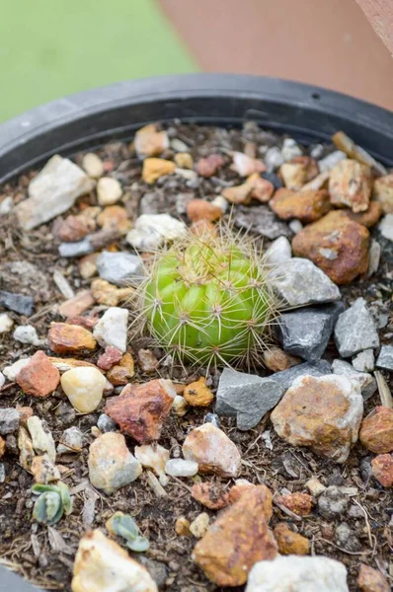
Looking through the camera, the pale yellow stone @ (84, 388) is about 0.399 m away.
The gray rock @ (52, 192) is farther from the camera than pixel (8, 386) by 0.075 m.
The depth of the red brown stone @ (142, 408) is 0.386 m.
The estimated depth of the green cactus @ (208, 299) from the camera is 0.407 m.
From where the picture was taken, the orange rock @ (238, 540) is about 0.348 m away.
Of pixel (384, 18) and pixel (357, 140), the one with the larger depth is pixel (357, 140).
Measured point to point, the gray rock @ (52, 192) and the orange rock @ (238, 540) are 0.190 m apart.
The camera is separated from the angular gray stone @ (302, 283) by 0.432 m.
